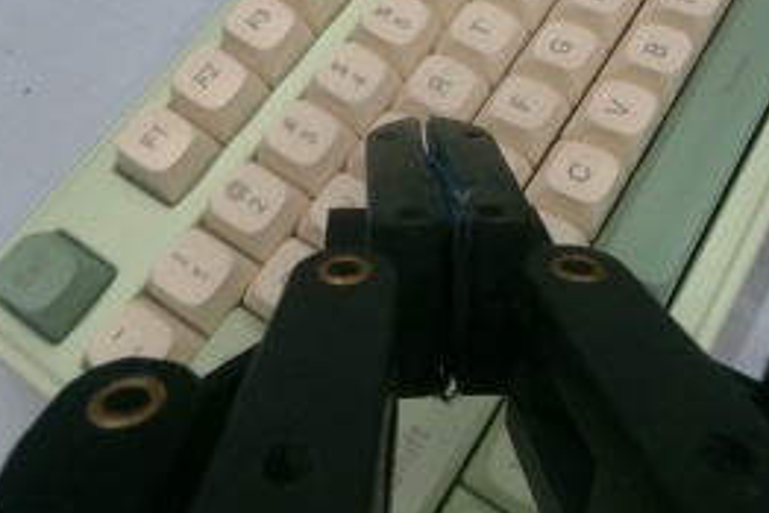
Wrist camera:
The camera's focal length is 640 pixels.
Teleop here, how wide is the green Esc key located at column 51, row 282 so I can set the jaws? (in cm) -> The green Esc key located at column 51, row 282: about 2.0 centimetres.
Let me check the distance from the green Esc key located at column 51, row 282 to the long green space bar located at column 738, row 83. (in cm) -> It's about 15.3 centimetres.
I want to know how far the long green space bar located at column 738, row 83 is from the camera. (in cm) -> The depth is 14.1 centimetres.
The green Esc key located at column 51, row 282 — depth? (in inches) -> The depth is 5.1 inches.
